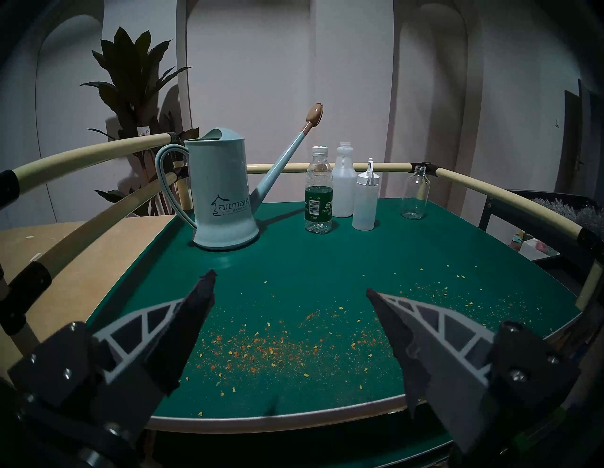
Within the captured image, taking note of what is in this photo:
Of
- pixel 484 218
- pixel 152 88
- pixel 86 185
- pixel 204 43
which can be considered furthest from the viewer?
pixel 86 185

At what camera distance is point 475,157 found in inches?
65.49

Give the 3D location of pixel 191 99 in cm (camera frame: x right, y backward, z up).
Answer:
(-69.8, -139.6, 87.6)

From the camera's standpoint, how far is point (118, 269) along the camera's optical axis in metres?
0.42

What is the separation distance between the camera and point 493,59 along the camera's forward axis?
4.408 feet

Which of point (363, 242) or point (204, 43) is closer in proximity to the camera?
point (363, 242)

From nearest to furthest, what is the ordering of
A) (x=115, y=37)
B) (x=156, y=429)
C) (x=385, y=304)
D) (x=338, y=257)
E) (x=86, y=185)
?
(x=385, y=304), (x=156, y=429), (x=338, y=257), (x=115, y=37), (x=86, y=185)

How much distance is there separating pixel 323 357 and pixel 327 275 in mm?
152

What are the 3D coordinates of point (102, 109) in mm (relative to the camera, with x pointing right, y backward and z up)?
(-1219, -1183, 768)

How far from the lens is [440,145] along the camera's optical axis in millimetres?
1792

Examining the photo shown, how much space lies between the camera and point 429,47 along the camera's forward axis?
145.5 cm

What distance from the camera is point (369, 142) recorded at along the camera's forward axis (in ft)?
4.94

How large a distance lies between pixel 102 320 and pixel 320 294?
0.31 m

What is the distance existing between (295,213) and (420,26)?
6.261 feet

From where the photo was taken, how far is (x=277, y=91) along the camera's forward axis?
145.7 cm

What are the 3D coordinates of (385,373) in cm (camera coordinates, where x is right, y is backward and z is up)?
(9.0, -22.0, -14.5)

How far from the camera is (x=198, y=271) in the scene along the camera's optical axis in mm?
383

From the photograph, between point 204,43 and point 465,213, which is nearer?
point 204,43

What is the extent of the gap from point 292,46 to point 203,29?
0.58 meters

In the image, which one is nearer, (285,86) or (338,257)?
(338,257)

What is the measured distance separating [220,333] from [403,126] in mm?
1939

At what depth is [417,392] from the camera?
0.07 metres
